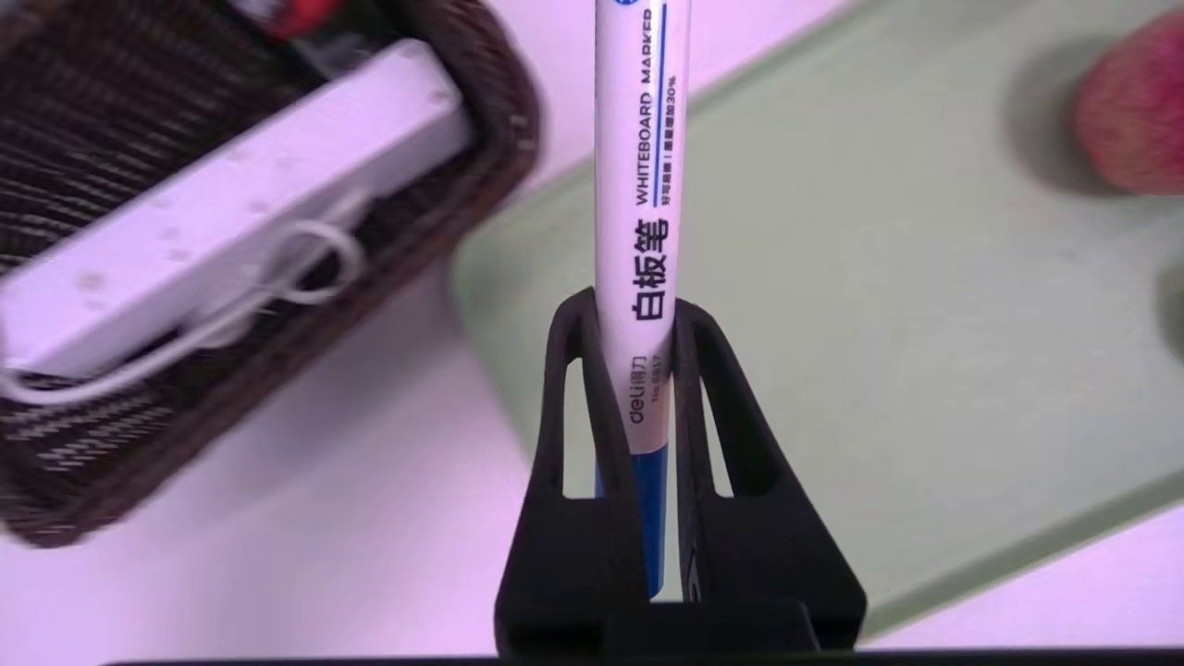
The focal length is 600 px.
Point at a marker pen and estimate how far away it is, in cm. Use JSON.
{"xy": [643, 26], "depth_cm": 9.1}
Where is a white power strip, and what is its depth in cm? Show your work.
Pixel: (178, 251)
Endpoints: (193, 164), (259, 276)
Apparent span = sqrt((259 - 193)**2 + (276 - 164)**2) = 130 px
Real span ~ 6.1 cm
Distance = focal length * real span / apparent span = 600 * 6.1 / 130 = 28.2 cm
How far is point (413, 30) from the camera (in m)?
0.29
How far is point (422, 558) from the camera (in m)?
0.33
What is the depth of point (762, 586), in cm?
6.3
